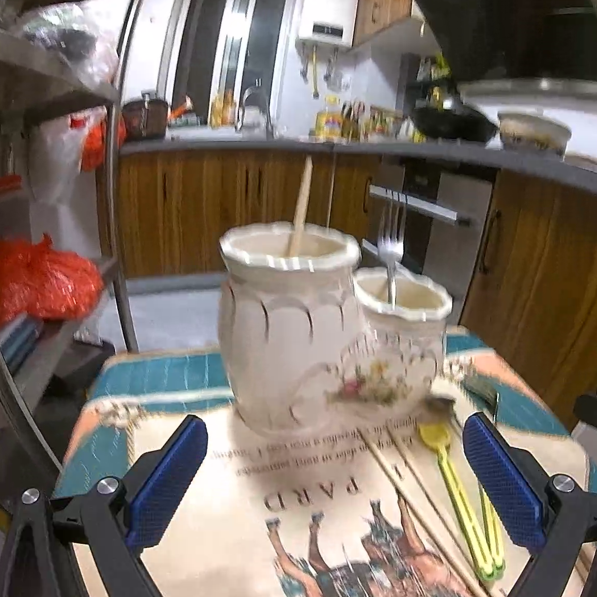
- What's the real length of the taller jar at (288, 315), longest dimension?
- 14.9 cm.
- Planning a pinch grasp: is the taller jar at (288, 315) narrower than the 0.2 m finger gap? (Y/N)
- Y.
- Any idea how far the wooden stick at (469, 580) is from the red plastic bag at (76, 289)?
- 63.3 cm.
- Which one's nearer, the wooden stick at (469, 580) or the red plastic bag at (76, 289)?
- The wooden stick.
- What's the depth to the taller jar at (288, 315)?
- 16.8 cm.
